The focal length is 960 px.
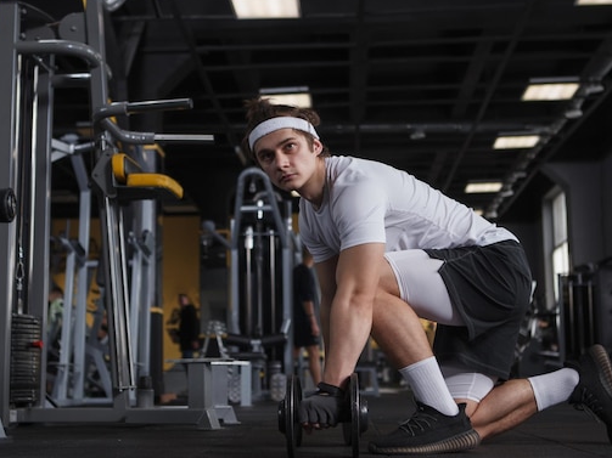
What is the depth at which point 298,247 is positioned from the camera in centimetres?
1012

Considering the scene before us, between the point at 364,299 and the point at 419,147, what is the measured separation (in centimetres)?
1169

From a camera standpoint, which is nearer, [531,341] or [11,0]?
[11,0]

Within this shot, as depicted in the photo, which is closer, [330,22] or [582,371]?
[582,371]

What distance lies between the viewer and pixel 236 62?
10.3 metres

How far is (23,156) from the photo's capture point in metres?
3.75

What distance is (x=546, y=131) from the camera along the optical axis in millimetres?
12267

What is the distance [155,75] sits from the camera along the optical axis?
948 centimetres

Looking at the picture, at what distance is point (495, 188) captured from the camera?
16.8 meters

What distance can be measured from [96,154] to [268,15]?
5300 millimetres

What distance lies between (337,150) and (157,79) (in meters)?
4.92

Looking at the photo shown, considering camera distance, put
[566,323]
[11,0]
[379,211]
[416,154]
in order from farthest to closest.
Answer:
1. [416,154]
2. [566,323]
3. [11,0]
4. [379,211]

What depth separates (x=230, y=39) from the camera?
9.79 metres

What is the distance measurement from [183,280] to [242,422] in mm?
12975

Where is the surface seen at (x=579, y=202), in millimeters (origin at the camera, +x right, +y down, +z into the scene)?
(4286, -419, 15060)

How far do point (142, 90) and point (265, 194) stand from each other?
1.64 metres

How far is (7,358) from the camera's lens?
3.21 metres

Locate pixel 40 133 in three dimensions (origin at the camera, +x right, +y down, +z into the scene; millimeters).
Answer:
(-1071, -388, 3853)

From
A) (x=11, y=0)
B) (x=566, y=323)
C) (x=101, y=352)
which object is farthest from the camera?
(x=566, y=323)

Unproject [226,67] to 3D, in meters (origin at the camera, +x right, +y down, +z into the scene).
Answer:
(-0.80, -1.63, 9.67)

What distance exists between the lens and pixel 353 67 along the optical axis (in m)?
10.2

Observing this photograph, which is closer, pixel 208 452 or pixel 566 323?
pixel 208 452

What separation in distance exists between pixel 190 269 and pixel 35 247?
13381mm
